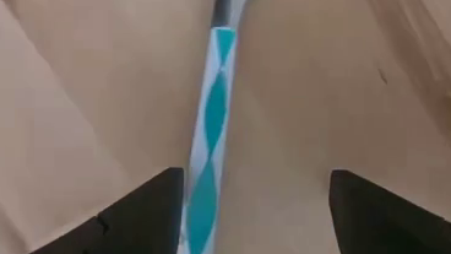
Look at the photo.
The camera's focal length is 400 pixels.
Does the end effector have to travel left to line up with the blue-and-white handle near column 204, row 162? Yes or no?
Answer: yes
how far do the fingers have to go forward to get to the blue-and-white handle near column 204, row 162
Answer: about 7 millimetres
